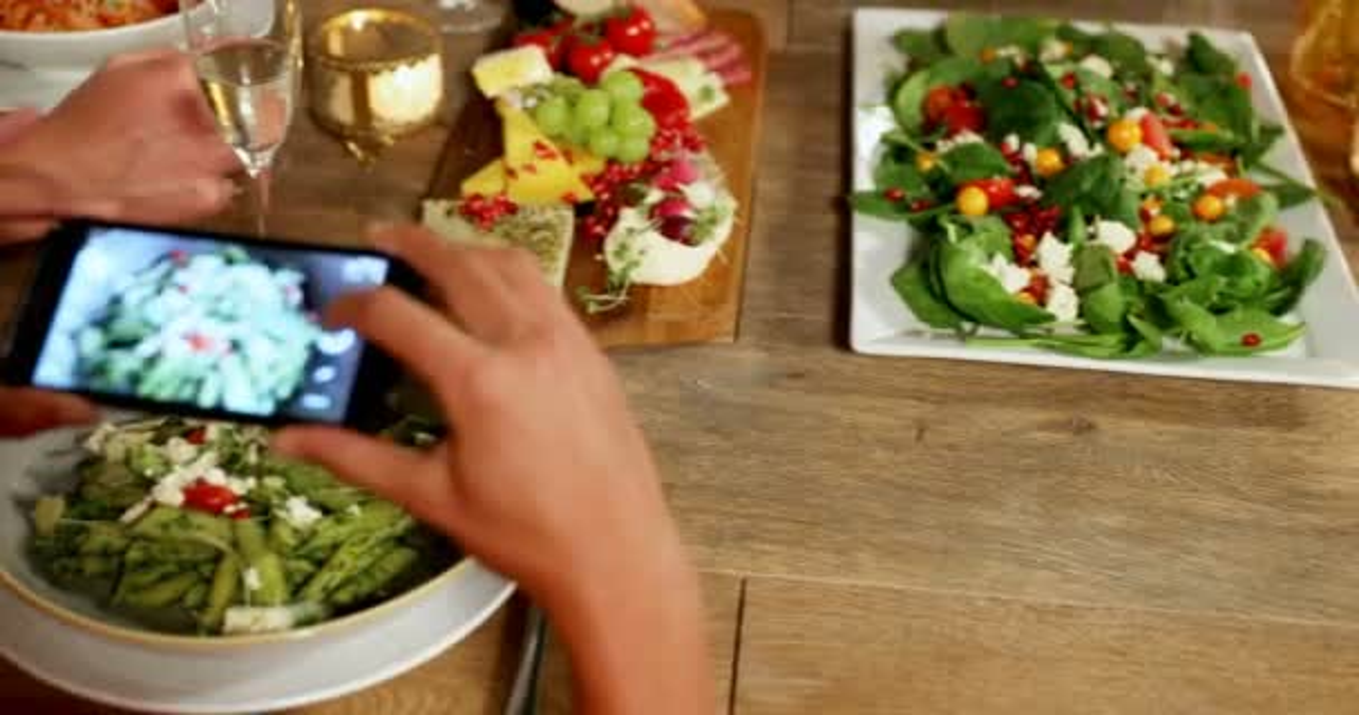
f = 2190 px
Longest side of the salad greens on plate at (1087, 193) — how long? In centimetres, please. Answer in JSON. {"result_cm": 25}
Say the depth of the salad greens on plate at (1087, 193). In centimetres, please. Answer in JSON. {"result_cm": 120}
